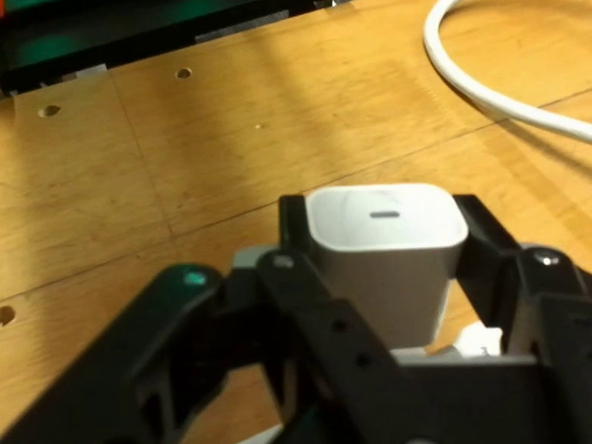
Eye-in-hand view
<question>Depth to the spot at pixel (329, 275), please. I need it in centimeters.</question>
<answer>The depth of the spot at pixel (329, 275) is 15.1 cm.</answer>
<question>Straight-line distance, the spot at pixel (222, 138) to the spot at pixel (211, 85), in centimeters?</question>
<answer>A straight line from the spot at pixel (222, 138) to the spot at pixel (211, 85) would be 4.7 cm long.</answer>
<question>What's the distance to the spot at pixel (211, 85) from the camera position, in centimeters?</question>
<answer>The spot at pixel (211, 85) is at a depth of 33.2 cm.</answer>
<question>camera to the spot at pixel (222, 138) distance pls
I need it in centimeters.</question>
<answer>The spot at pixel (222, 138) sits 30.4 cm from the camera.</answer>
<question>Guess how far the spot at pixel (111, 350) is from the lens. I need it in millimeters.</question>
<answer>The spot at pixel (111, 350) sits 93 mm from the camera.</answer>
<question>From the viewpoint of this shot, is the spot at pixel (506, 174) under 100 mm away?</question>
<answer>no</answer>
